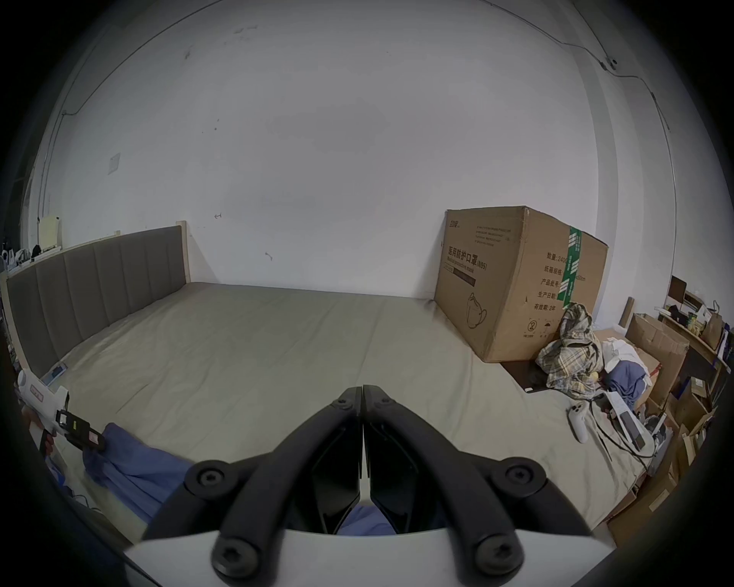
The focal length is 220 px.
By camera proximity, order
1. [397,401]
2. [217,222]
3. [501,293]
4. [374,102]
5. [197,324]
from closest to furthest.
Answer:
1. [397,401]
2. [501,293]
3. [197,324]
4. [374,102]
5. [217,222]

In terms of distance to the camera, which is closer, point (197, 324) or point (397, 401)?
point (397, 401)

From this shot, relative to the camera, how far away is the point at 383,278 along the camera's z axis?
1143 millimetres

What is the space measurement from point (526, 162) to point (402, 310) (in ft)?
3.862

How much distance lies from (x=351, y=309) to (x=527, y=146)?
4.657 feet

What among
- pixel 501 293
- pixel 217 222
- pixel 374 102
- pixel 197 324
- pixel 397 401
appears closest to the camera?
pixel 397 401

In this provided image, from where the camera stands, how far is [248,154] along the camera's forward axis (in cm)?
89.1

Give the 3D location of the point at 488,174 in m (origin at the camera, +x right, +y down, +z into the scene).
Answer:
(0.664, -0.653, 0.954)

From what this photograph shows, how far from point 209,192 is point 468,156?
4.745ft

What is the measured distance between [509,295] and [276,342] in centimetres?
71.4

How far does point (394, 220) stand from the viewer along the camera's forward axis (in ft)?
3.424

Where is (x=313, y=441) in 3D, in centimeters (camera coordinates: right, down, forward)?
(-1.8, 5.0, 6.1)

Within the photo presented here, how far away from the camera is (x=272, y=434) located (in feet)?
1.065

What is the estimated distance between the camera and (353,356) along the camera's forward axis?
1.982 feet

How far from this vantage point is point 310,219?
3.375ft

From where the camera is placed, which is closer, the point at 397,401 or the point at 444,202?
the point at 397,401

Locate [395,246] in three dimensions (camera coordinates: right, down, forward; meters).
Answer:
(0.147, -0.245, 1.089)

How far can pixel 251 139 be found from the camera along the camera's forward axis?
86.3 centimetres

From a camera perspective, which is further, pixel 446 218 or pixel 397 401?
pixel 446 218

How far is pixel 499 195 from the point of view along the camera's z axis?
990 millimetres

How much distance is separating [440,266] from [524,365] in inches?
26.15

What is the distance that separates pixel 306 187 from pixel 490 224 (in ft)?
2.780

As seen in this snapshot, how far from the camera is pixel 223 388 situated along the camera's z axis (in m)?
0.403
